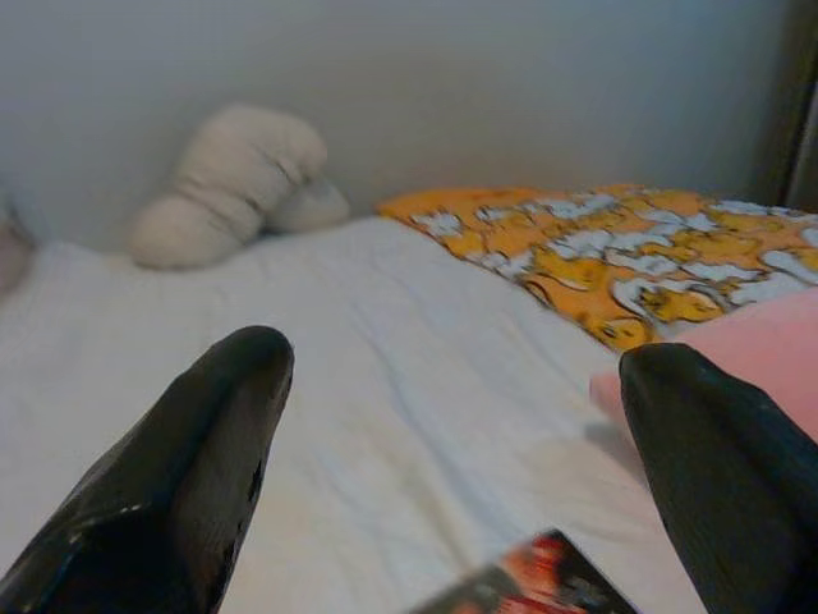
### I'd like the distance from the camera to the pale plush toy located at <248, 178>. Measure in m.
0.961 m.

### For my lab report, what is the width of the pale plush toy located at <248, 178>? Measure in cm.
23.1 cm.

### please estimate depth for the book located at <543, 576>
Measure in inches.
12.3 in.

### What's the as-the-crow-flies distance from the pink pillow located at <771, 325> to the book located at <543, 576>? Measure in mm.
243 mm.

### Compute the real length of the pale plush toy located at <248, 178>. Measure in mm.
366 mm.

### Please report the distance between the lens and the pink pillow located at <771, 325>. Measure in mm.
377 mm.

